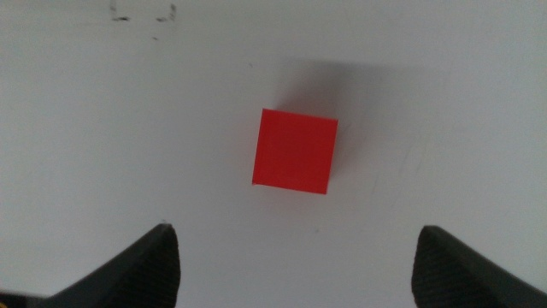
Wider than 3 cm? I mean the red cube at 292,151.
yes
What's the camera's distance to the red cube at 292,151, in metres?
roughly 0.252 m
